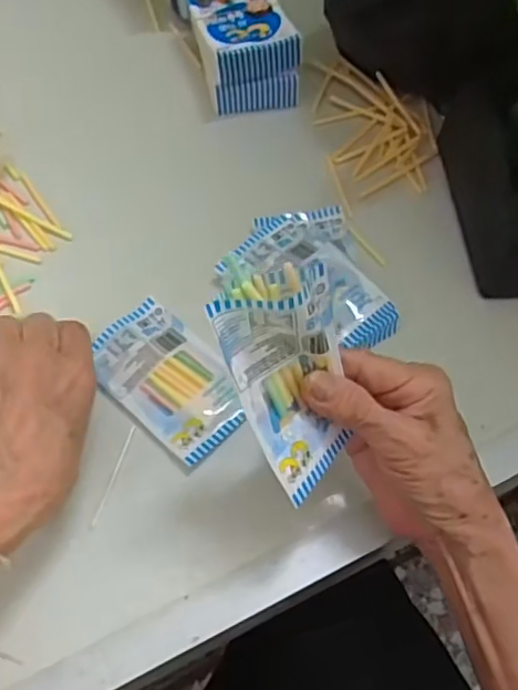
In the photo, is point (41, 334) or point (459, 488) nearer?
point (459, 488)

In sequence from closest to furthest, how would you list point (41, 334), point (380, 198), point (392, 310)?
point (41, 334) → point (392, 310) → point (380, 198)

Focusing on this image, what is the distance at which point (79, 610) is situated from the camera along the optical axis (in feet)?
1.158

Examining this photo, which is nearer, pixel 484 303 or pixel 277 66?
pixel 484 303

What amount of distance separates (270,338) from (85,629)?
189 millimetres

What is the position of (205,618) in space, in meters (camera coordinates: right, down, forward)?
(-0.028, 0.143, 0.344)

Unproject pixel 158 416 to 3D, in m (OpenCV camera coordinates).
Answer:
(-0.060, 0.043, 0.401)

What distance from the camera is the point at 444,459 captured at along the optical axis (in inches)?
12.35

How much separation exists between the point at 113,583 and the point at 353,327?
0.209 metres

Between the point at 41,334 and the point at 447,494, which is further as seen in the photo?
the point at 41,334

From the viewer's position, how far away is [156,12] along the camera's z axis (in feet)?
1.988

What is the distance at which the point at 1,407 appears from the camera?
0.327 m

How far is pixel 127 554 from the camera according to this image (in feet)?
1.211

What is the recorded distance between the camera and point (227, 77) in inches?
20.24

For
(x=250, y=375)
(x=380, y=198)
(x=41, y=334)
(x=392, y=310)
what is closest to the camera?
(x=250, y=375)

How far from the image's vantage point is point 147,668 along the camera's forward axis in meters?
0.333

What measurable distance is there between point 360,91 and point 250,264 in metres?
0.197

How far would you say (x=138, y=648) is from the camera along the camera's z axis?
339 mm

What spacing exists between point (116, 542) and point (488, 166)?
33.1cm

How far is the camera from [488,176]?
1.446ft

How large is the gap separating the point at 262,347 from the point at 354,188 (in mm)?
246

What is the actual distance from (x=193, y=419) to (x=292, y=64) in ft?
0.958

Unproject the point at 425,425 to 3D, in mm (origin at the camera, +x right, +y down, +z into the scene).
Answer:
(81, 39, 324)
